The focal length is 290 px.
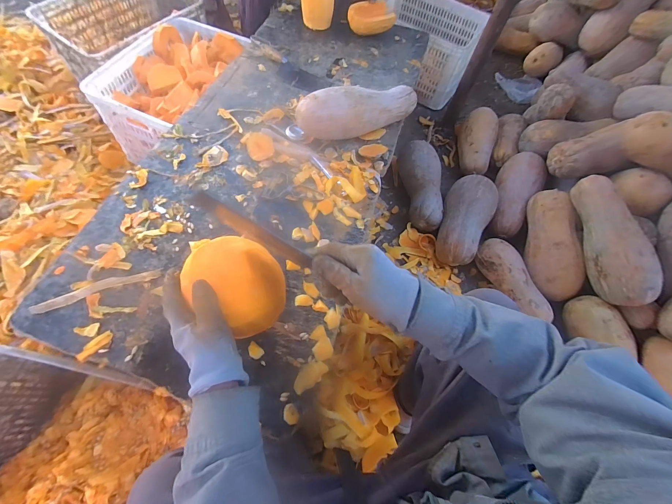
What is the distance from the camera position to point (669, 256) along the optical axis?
83.7 centimetres

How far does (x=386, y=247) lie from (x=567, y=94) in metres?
0.854

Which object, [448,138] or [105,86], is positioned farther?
[448,138]

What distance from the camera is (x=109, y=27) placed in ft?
4.011

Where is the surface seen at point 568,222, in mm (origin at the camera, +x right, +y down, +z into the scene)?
(740, -95, 934)

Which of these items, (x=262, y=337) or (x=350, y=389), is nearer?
(x=262, y=337)

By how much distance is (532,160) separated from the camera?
1.064 m

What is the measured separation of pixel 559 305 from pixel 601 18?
1.469 m

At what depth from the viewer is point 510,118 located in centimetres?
123.0

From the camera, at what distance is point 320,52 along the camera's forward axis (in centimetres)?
104.3

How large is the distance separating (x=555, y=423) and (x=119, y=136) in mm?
1322

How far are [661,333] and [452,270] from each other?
1.811 ft

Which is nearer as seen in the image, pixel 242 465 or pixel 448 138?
pixel 242 465

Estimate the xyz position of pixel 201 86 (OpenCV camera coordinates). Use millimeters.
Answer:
(-448, -552, 979)

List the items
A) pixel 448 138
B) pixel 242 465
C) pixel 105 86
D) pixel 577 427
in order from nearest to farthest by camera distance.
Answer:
pixel 577 427
pixel 242 465
pixel 105 86
pixel 448 138

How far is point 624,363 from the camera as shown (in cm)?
29.4

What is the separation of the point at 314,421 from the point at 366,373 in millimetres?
220

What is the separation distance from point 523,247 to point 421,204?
0.396 meters

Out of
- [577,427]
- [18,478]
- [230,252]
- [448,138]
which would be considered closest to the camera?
[577,427]

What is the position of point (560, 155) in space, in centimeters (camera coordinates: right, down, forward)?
(75.6, -32.5, 98.6)

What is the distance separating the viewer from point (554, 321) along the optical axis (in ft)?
2.873

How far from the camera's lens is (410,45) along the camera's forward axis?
111.5 centimetres

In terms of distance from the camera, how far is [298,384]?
22.19 inches
